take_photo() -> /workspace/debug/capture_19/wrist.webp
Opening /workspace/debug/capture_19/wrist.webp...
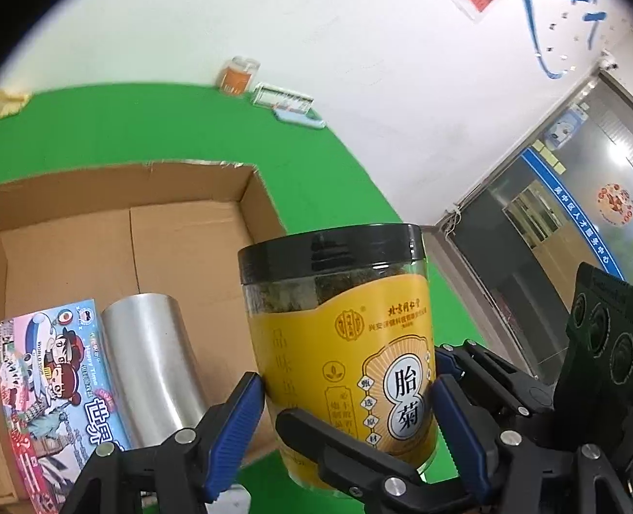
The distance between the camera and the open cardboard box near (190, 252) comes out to 14.0 inches.
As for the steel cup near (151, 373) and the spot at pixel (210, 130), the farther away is the spot at pixel (210, 130).
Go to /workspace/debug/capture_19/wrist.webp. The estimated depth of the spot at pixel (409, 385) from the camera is 3.6 inches.
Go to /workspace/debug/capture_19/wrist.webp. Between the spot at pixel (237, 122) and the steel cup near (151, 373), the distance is 23.6 inches.
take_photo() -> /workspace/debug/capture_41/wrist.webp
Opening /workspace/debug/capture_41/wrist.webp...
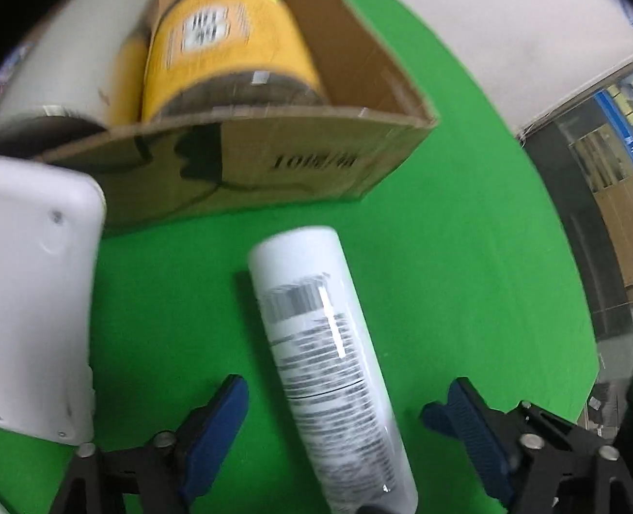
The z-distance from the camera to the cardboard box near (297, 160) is 5.5 inches.
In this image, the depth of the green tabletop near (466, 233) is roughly 10.4 inches.
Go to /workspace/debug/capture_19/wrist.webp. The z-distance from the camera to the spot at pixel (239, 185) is 16.9 inches.
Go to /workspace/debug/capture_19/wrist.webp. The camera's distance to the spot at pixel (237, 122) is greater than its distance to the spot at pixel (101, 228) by 12.7 inches.
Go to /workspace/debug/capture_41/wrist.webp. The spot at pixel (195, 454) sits 2.4 inches from the camera.
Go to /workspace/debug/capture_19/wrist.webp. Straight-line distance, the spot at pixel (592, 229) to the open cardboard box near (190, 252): 92.2 inches.
